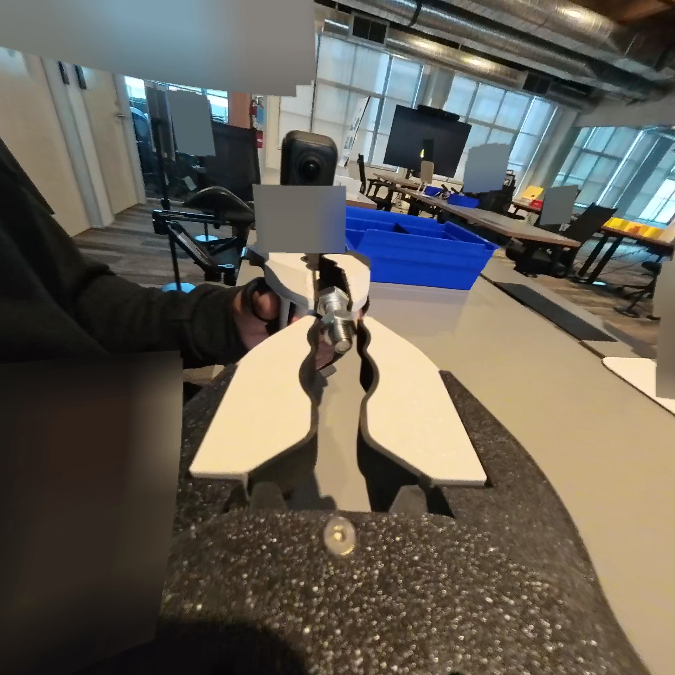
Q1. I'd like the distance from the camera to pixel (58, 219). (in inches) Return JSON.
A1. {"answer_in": 87}

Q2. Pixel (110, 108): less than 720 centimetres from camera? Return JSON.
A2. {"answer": true}

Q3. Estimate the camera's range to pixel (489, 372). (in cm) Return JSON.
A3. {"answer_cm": 38}

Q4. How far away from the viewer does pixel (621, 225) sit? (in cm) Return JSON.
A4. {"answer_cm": 362}

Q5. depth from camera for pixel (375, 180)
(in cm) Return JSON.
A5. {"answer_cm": 422}

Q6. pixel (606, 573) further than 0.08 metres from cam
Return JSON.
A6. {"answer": true}

